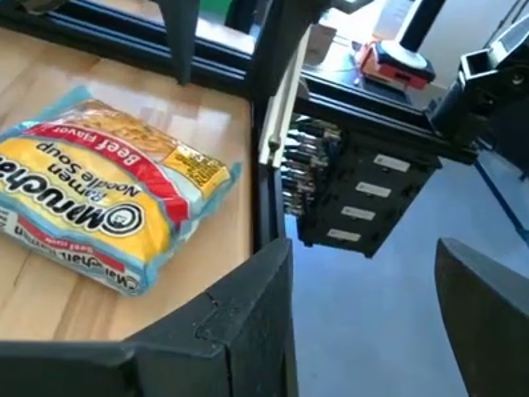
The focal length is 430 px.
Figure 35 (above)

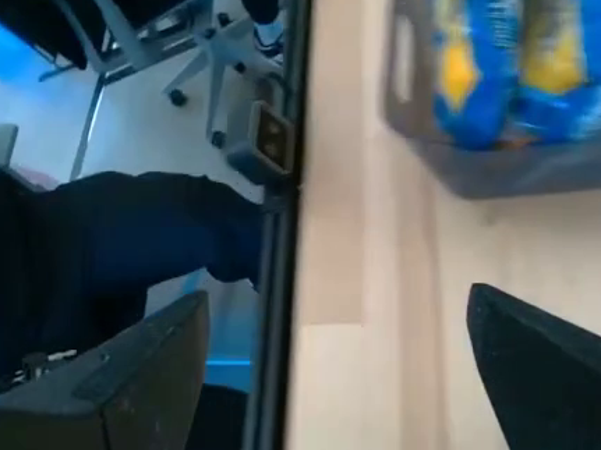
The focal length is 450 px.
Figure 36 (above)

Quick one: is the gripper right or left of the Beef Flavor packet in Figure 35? right
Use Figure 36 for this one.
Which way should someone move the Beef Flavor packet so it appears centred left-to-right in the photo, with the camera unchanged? left
